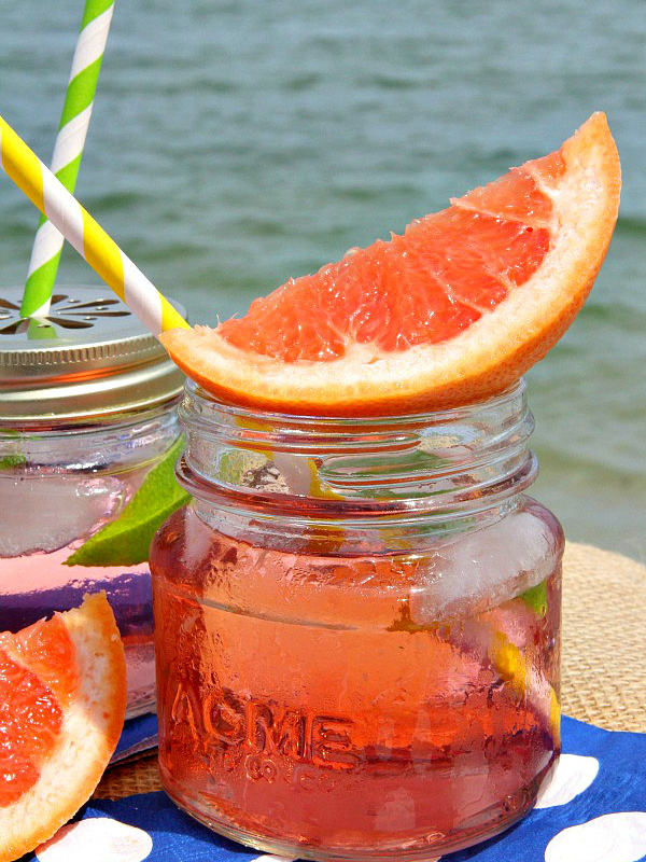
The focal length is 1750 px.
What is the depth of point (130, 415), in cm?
39.0
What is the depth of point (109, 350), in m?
0.383
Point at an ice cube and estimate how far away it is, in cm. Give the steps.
Pixel: (483, 569)
Endpoints: (410, 609), (549, 532)
Apparent size = √((549 − 410)² + (609 − 532)²) = 159 px
Real size ≈ 3.1 cm
Depth = focal length × real size / apparent size = 1750 × 3.1 / 159 = 34.1 cm
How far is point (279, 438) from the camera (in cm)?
33.6
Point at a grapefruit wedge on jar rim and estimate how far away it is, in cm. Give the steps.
Pixel: (426, 301)
Endpoints: (216, 394), (617, 207)
Apparent size = √((617 − 216)² + (394 − 207)²) = 442 px
Real size ≈ 8.6 cm
Depth = focal length × real size / apparent size = 1750 × 8.6 / 442 = 34.0 cm
